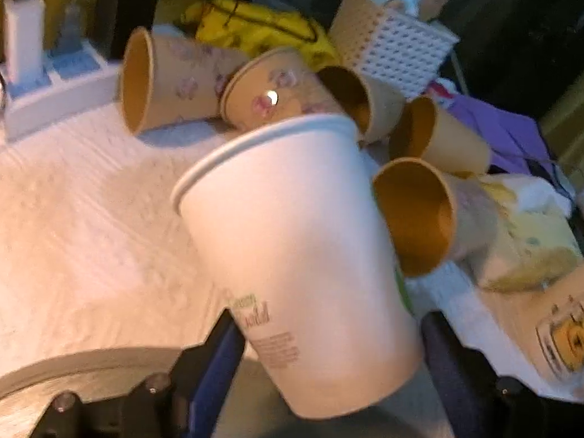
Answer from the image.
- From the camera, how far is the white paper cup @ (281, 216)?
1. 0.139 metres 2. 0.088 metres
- 2. 0.088 metres
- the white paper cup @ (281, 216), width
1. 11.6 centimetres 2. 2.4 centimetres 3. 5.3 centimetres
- 3. 5.3 centimetres
